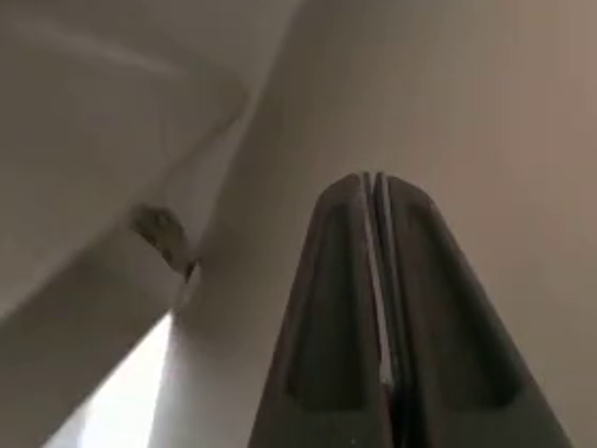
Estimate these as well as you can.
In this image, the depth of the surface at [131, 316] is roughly 686 mm.
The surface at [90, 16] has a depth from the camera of 506 mm.
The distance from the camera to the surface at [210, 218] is 600 mm.
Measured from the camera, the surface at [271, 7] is 465 mm away.
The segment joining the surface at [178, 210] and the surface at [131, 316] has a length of 145 mm.
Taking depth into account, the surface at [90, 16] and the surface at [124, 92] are 78 mm apart.
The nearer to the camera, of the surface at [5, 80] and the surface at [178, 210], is the surface at [5, 80].
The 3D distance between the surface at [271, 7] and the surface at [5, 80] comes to 175 mm.
